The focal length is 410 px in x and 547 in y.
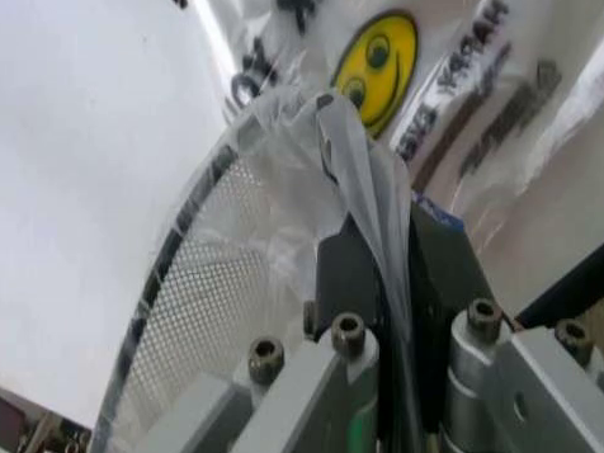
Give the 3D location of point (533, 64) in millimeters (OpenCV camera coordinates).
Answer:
(203, -107, 341)

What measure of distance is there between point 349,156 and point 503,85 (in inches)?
11.51

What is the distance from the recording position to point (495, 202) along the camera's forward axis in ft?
1.268

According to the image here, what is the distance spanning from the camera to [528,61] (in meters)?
0.340

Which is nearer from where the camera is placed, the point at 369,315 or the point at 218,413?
the point at 218,413

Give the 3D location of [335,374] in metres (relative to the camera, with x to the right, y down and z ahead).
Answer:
(0.006, 0.021, 0.077)

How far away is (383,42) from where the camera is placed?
360 millimetres

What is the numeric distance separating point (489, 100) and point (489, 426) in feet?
1.053

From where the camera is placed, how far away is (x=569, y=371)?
0.068m

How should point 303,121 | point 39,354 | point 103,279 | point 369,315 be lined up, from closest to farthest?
1. point 369,315
2. point 303,121
3. point 103,279
4. point 39,354

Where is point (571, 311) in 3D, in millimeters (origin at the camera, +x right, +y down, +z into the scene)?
(342, 81, 491)

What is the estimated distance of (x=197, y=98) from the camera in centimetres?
43.5

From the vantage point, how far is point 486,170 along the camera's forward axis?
38.1cm

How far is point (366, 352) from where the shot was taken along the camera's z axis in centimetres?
8.8

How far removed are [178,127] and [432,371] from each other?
40.9 cm

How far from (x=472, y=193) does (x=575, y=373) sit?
0.343m

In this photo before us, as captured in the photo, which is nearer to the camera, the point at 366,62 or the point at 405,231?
the point at 405,231

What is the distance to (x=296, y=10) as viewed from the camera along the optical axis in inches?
14.02

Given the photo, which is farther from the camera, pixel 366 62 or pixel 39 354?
pixel 39 354

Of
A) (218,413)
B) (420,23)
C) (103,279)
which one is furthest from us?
(103,279)

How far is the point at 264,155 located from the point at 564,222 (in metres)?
0.415

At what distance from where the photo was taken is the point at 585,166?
1.307 feet

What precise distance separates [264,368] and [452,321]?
4.3cm
